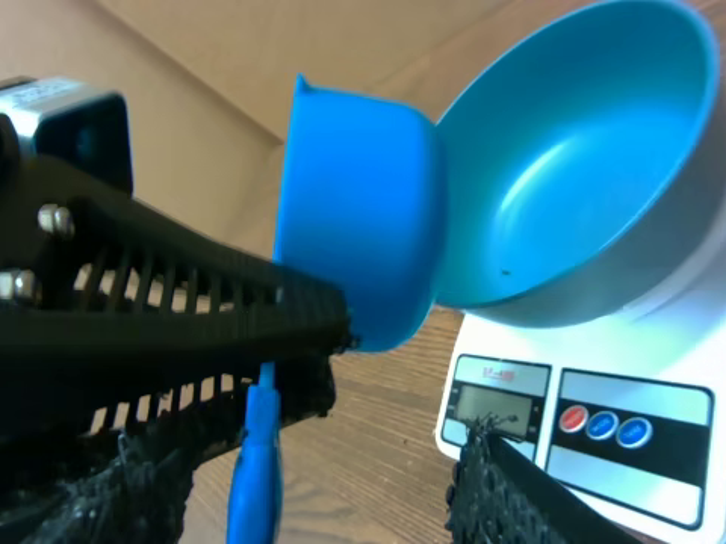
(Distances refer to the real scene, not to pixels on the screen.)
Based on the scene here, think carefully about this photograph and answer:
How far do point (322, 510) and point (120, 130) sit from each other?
1.076 ft

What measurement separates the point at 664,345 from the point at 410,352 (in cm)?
19.1

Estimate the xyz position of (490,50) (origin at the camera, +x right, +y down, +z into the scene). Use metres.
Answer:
(0.132, -0.230, 0.518)

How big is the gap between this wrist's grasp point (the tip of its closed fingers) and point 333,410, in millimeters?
345

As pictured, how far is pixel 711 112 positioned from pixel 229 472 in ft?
1.667

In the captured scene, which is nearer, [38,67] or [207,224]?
[38,67]

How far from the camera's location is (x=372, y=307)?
0.399 feet

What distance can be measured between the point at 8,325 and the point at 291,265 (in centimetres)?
6.0

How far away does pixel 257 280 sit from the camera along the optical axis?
0.102 meters

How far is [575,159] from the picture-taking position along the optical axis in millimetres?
294

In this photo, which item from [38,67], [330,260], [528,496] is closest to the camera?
[528,496]

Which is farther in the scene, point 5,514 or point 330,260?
point 330,260

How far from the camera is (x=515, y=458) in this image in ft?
0.258

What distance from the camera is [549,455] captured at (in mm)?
249

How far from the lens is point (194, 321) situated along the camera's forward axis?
85mm

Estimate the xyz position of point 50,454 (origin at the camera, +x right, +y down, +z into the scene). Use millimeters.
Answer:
(-60, 35, 90)

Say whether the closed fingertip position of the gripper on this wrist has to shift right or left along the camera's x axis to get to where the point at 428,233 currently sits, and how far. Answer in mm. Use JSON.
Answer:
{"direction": "right", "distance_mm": 23}

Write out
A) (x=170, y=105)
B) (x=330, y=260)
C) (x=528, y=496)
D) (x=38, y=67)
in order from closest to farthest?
(x=528, y=496), (x=330, y=260), (x=38, y=67), (x=170, y=105)

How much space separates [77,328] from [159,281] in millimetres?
34

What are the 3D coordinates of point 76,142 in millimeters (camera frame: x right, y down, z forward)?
(-81, -37, 133)

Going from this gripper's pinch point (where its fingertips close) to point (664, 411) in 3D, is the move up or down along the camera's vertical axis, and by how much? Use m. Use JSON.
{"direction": "down", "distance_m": 0.025}

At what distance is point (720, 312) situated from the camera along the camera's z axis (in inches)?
8.52

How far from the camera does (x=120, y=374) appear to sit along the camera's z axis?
75mm

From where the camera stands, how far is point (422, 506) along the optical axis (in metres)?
0.311

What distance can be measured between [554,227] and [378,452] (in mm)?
200

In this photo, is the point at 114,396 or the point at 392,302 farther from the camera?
the point at 392,302

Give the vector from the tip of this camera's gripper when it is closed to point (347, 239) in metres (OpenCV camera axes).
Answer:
(0.003, -0.042, 0.022)
